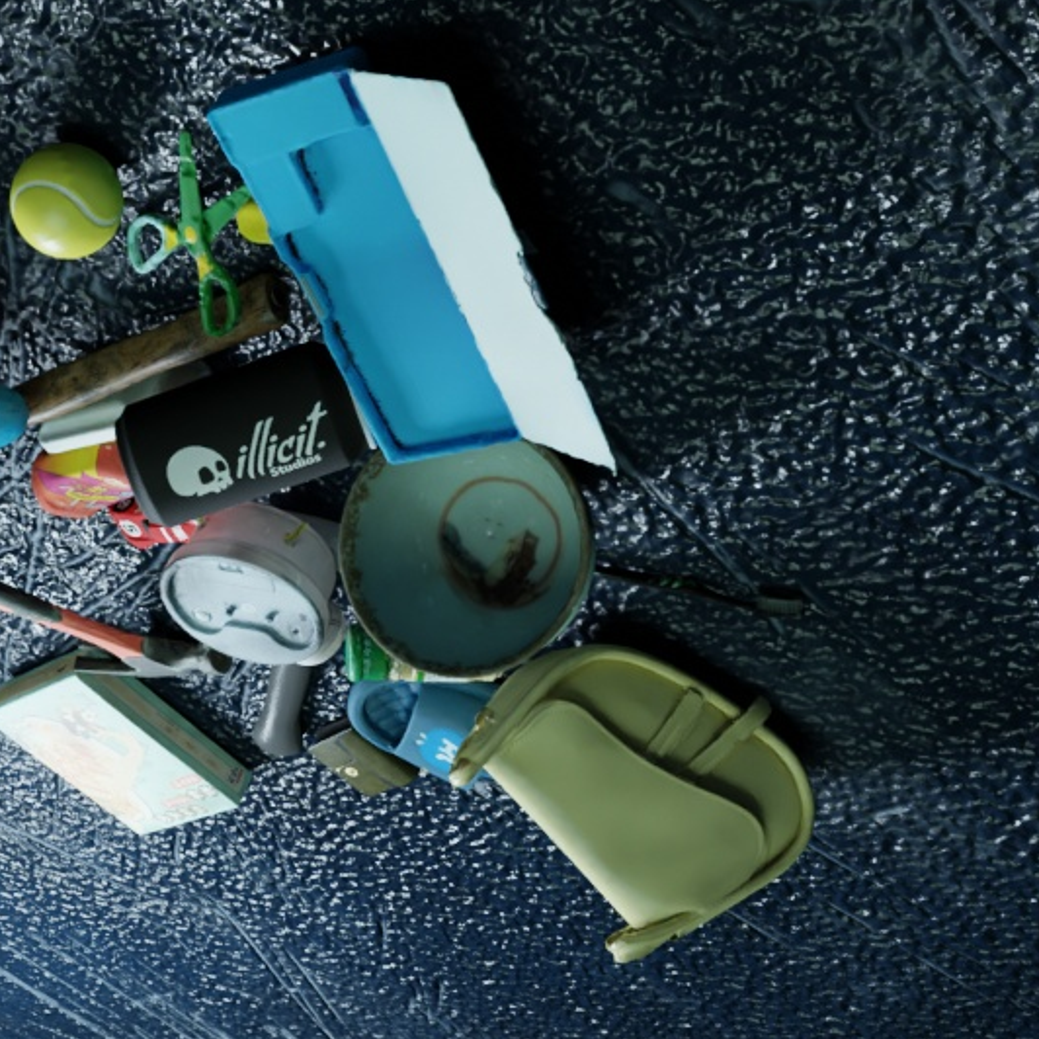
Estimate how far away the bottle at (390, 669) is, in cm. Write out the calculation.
Edge pixels: (347, 626), (493, 680)
Actual size across the line of sight ≈ 11.0 cm
Apparent size = sqrt((493 - 347)^2 + (680 - 626)^2) = 156 px
Focal length ≈ 1790 px
Distance = focal length * actual size / apparent size = 1790 * 11.0 / 156 = 126.2 cm
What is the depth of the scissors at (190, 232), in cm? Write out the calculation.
Edge pixels: (129, 222), (240, 318)
Actual size across the line of sight ≈ 8.6 cm
Apparent size = sqrt((240 - 129)^2 + (318 - 222)^2) = 147 px
Distance = focal length * actual size / apparent size = 1790 * 8.6 / 147 = 104.7 cm
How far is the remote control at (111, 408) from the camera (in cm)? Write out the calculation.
Edge pixels: (39, 444), (209, 372)
Actual size across the line of sight ≈ 12.2 cm
Apparent size = sqrt((209 - 39)^2 + (444 - 372)^2) = 185 px
Distance = focal length * actual size / apparent size = 1790 * 12.2 / 185 = 118.0 cm
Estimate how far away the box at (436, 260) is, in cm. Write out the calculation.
Edge pixels: (221, 99), (613, 464)
Actual size across the line of sight ≈ 28.7 cm
Apparent size = sqrt((613 - 221)^2 + (464 - 99)^2) = 536 px
Distance = focal length * actual size / apparent size = 1790 * 28.7 / 536 = 95.8 cm
